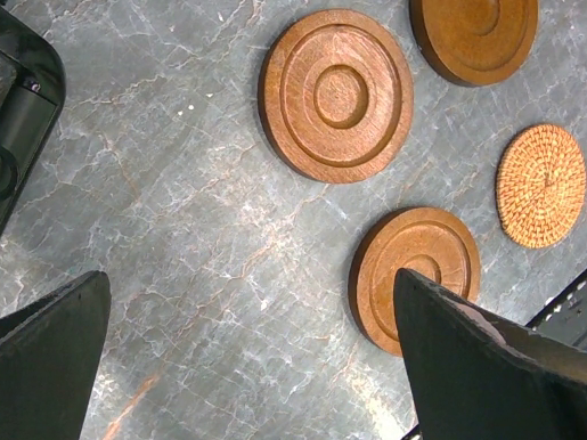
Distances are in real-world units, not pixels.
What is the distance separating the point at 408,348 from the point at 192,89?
0.206m

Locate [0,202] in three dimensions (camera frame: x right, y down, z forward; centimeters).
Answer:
(-14.3, -0.9, 22.9)

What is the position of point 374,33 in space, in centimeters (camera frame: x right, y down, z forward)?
(5.1, -12.0, 32.2)

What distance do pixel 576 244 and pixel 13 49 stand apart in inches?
17.68

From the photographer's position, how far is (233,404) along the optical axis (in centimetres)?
31.8

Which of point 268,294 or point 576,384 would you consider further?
point 268,294

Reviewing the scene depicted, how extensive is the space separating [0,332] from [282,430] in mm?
279

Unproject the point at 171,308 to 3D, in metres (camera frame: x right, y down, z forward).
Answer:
(-0.074, 0.053, 0.293)

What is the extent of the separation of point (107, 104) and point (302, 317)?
0.182 metres

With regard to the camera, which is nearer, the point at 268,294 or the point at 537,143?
the point at 268,294

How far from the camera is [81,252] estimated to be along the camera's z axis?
0.875ft

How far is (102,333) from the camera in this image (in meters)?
0.139

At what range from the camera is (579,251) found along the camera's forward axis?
1.470 feet

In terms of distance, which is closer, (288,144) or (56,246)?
(56,246)

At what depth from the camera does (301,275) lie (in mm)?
330

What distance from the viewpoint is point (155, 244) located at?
284mm

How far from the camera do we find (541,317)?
43.7 cm

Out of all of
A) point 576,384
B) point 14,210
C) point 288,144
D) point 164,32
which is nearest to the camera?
point 576,384

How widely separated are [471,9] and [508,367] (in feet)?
1.104

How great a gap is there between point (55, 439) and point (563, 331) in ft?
1.485

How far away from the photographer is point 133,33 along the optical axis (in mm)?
267

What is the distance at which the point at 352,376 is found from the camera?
1.171ft

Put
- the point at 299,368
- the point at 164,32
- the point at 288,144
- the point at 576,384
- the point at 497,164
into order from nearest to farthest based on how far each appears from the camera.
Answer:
the point at 576,384 < the point at 164,32 < the point at 288,144 < the point at 299,368 < the point at 497,164
